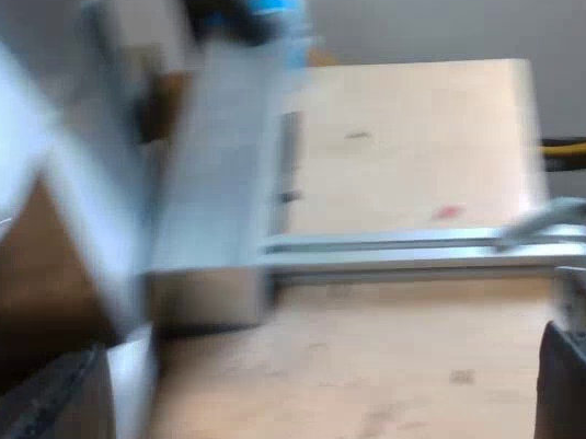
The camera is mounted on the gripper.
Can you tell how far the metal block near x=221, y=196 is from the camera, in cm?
around 51.3 centimetres
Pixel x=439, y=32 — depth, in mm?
around 1267 millimetres
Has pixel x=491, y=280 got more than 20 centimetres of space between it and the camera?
yes
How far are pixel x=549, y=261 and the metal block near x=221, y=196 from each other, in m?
around 0.258 metres
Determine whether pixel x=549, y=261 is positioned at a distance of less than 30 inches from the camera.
yes
